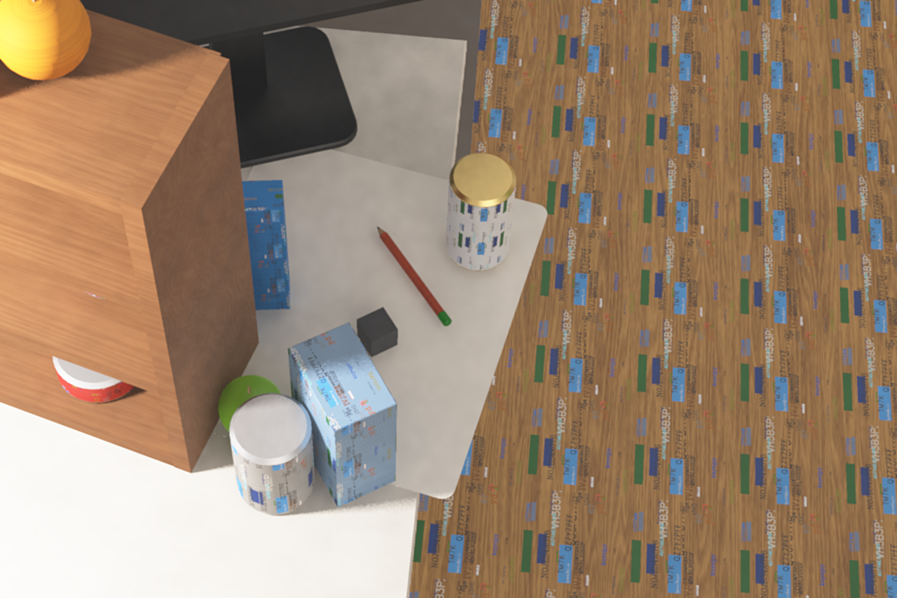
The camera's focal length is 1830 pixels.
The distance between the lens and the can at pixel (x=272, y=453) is 1.6 meters.
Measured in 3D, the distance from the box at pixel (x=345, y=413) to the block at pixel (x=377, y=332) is 0.2 meters.
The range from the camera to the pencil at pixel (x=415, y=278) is 1.9 meters.
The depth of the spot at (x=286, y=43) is 2.0 meters.
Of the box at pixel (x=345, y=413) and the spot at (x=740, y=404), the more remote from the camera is the spot at (x=740, y=404).
